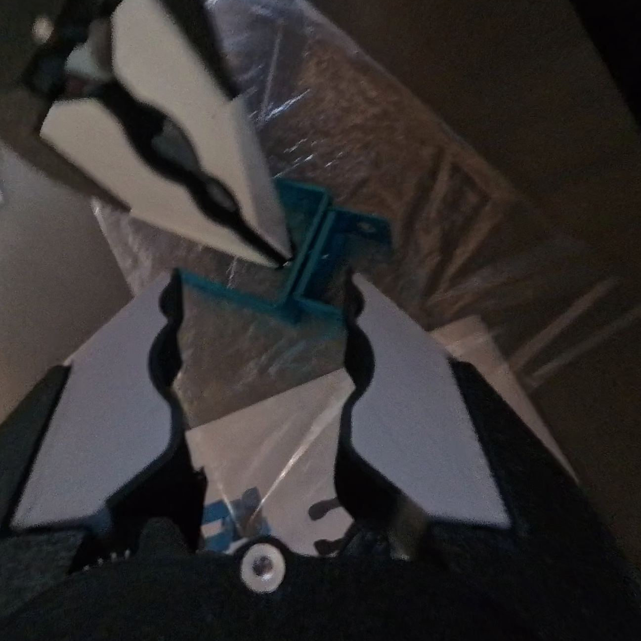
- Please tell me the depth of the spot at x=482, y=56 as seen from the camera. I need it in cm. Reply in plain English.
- 20.1 centimetres, roughly.
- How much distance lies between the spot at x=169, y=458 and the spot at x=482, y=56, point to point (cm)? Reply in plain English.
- ~22.7 centimetres
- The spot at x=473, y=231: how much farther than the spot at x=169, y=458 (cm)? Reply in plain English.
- My estimate is 11.2 centimetres.
